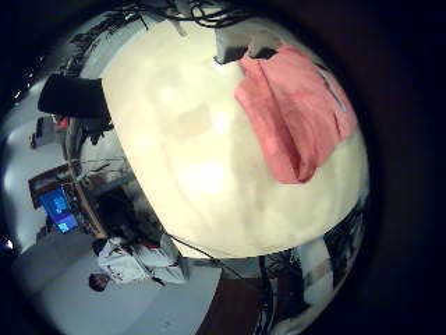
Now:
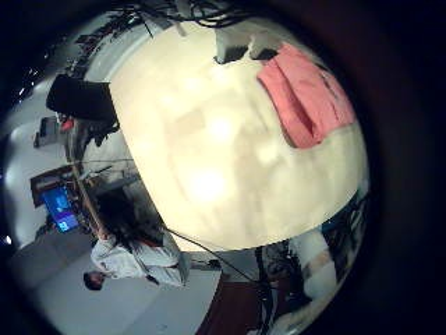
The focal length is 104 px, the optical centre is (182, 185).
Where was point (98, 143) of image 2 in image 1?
[94, 141]
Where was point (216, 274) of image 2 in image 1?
[217, 271]
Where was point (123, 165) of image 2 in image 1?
[120, 163]
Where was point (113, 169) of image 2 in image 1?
[110, 168]
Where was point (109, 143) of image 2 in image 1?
[105, 141]
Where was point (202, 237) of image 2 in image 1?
[202, 243]
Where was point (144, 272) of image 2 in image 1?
[147, 274]
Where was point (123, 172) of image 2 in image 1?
[120, 170]
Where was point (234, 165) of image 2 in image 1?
[240, 172]
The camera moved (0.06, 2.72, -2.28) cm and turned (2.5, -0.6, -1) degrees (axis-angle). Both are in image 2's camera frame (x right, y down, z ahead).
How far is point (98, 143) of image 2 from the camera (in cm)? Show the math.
In image 1: (94, 141)
Lens distortion: too large to triangulate
Depth: about 84.4 cm
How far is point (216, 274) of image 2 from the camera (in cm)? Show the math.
In image 1: (217, 271)
Lens distortion: too large to triangulate
Depth: about 122.2 cm
